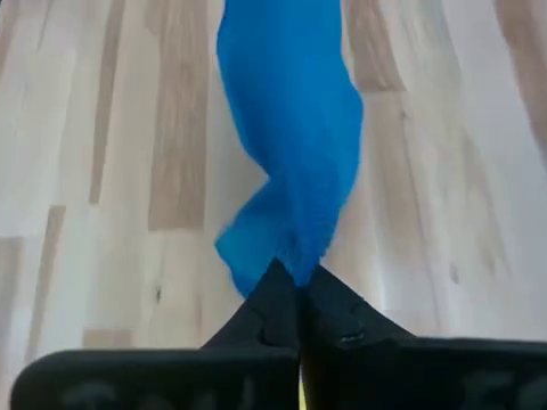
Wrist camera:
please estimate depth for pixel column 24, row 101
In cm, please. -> 33.6 cm
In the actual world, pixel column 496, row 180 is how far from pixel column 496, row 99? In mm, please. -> 75 mm
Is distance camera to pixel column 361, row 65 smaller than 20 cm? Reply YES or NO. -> NO
